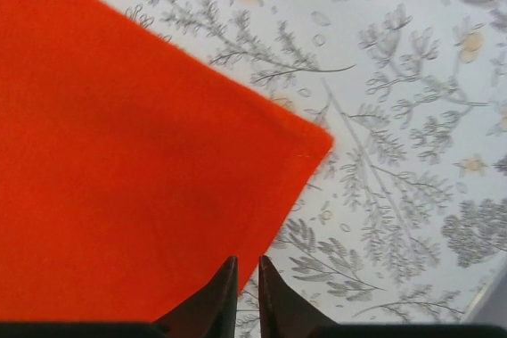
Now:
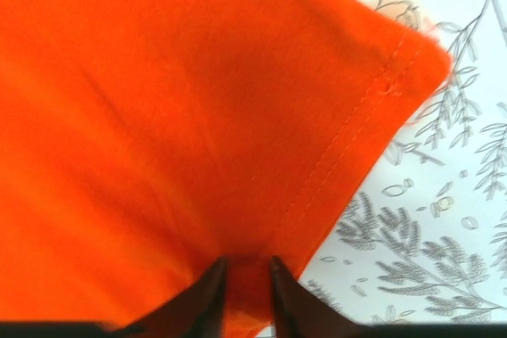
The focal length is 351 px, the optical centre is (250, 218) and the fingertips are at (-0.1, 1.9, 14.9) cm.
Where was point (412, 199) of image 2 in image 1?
[305, 212]
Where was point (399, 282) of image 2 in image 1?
[306, 271]
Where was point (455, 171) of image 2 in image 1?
[330, 194]
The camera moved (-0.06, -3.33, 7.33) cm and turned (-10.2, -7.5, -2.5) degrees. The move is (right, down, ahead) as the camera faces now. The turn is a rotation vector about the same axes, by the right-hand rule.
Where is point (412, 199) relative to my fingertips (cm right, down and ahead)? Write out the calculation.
Same point in image 1: (305, 212)
Lens distortion: small
Corrected for the turn = (305, 212) rotated by (10.2, 7.5, 2.5) degrees = (357, 151)
Shift in x = 357 - 412 = -55 px
Pixels from centre = 357 - 250 = 107 px
Depth = (focal length * move right - pixels from centre * move ahead) / shift = (351 * (-0.06) - 107 * 7.33) / (-55) = (-21.06 - 784.31) / (-55) = -805.37 / (-55) = 14.6 cm
Right of the camera = (x - centre x) * depth / focal length = (412 - 250) * 14.6 / 351 = 6.7 cm
Down from the camera = (y - centre y) * depth / focal length = (199 - 218) * 14.6 / 351 = -0.8 cm
Offset = (right, down, depth) - fingertips = (6.7, -0.8, 14.6) - (-0.1, 1.9, 14.9) = (6.8, -2.7, -0.3) cm
Would the fingertips close on that exact spot? no
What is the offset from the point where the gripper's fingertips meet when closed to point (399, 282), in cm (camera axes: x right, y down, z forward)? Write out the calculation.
Same point in image 1: (306, 271)
Lens distortion: small
Corrected for the turn = (306, 271) rotated by (10.2, 7.5, 2.5) degrees = (352, 212)
Shift in y = 212 - 282 = -70 px
Pixels from centre = 212 - 218 = -6 px
Depth = (focal length * move down - pixels from centre * move ahead) / shift = (351 * (-3.33) - (-6) * 7.33) / (-70) = (-1168.83 - (-43.98)) / (-70) = -1124.85 / (-70) = 16.1 cm
Right of the camera = (x - centre x) * depth / focal length = (399 - 250) * 16.1 / 351 = 6.8 cm
Down from the camera = (y - centre y) * depth / focal length = (282 - 218) * 16.1 / 351 = 2.9 cm
Offset = (right, down, depth) - fingertips = (6.8, 2.9, 16.1) - (-0.1, 1.9, 14.9) = (6.9, 1.0, 1.2) cm
Would the fingertips close on that exact spot? no
